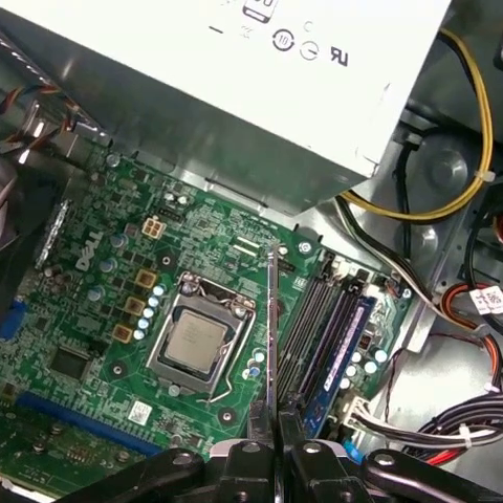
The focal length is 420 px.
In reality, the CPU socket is two inches wide.
